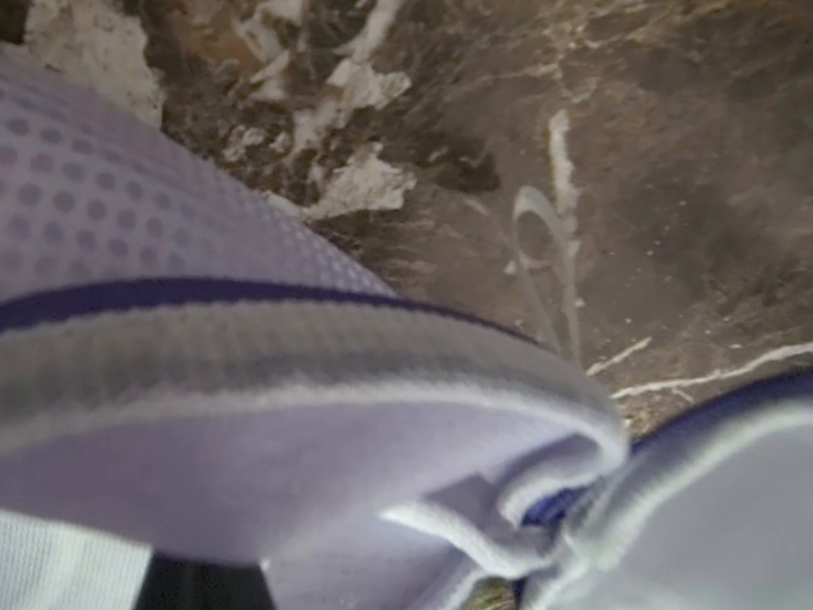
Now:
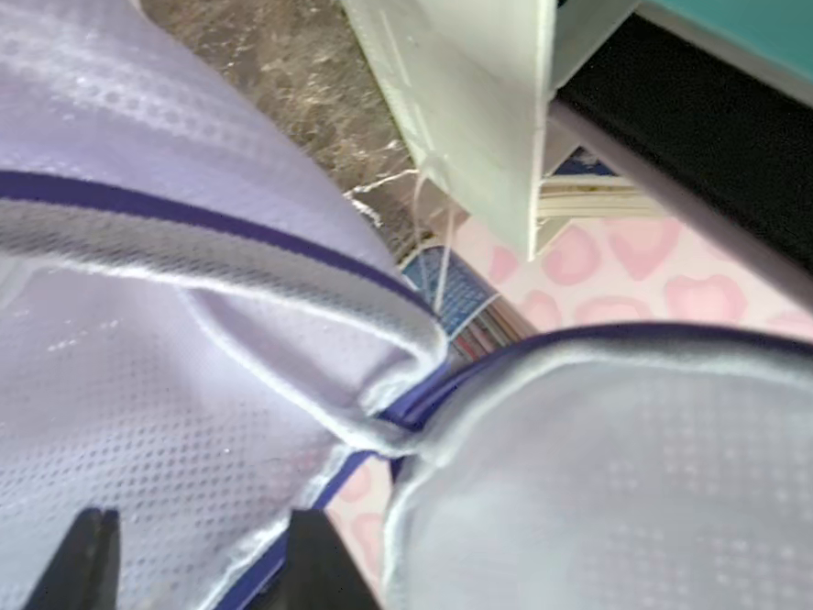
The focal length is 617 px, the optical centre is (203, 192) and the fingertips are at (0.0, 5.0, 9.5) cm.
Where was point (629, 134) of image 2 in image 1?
out of view
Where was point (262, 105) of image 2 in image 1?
[720, 245]
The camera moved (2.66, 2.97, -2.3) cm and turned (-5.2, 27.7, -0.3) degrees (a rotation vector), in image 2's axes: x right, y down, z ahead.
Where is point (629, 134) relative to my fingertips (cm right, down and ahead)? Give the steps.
Same point in image 1: out of view, so can't triangulate
Depth by eye: about 16.9 cm
Right of the camera = (x - centre x) * depth / focal length = (629 - 203) * 16.9 / 617 = 11.7 cm
Down from the camera = (y - centre y) * depth / focal length = (134 - 192) * 16.9 / 617 = -1.6 cm
Offset = (right, down, depth) - fingertips = (11.7, -1.6, 16.9) - (0.0, 5.0, 9.5) = (11.7, -6.6, 7.4) cm
Would closing now pinch that exact spot? no
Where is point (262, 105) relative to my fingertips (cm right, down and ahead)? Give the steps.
Same point in image 1: (720, 245)
Lens distortion: small, but non-square pixels can throw off triangulation
Depth by eye: about 25.5 cm
Right of the camera: about 2.4 cm
Down from the camera: about -3.4 cm
Offset = (right, down, depth) - fingertips = (2.4, -3.4, 25.5) - (0.0, 5.0, 9.5) = (2.4, -8.4, 16.0) cm
Would closing now pinch that exact spot? no
